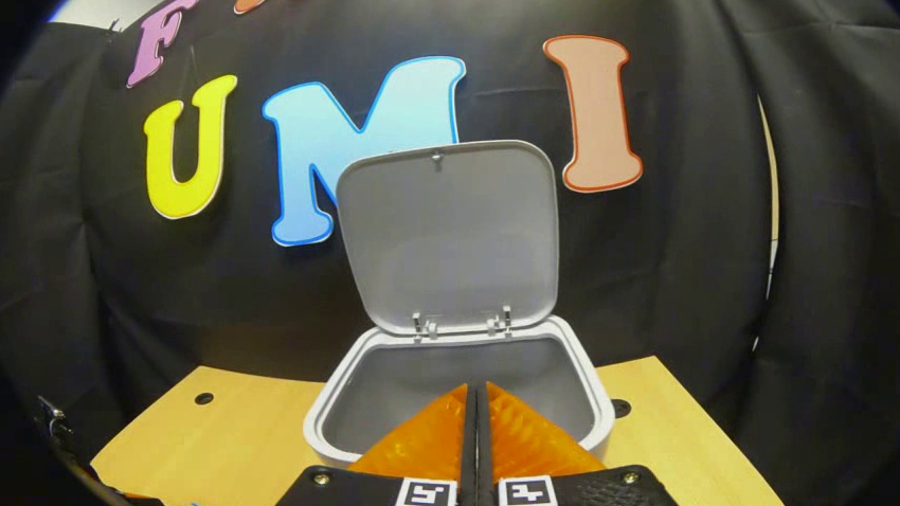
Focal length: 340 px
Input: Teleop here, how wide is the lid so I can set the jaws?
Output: 188 millimetres.
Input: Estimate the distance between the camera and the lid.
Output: 278 millimetres.
